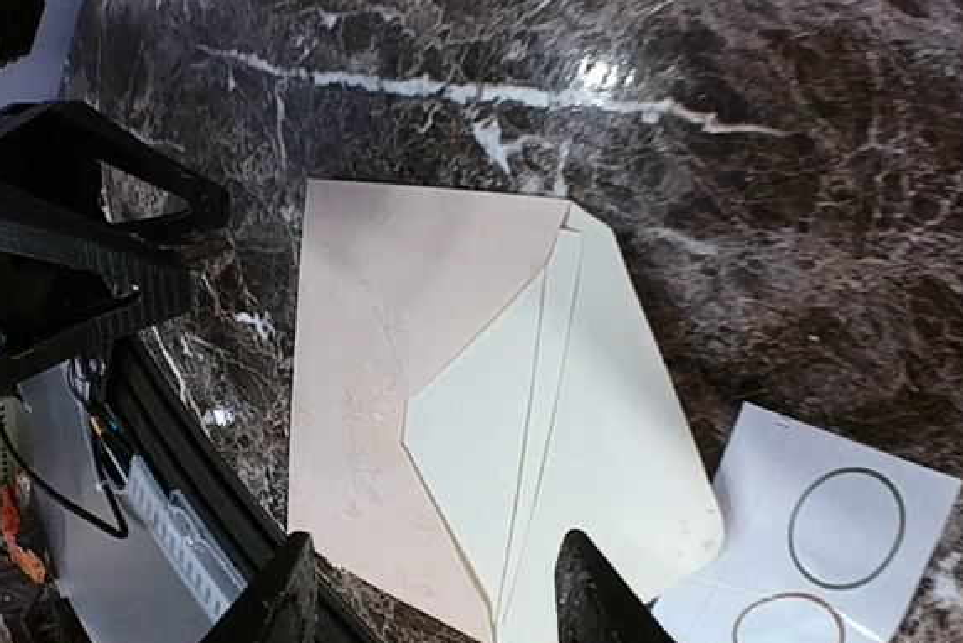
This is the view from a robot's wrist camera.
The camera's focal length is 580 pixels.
Q: If a tool sweeps the envelope leftward in the camera image, does the envelope get closer to the small white card located at x=836, y=521?
A: No
Q: Would a block dropped immediately to the image-left of the envelope crowd the space between the envelope and the small white card located at x=836, y=521?
A: No
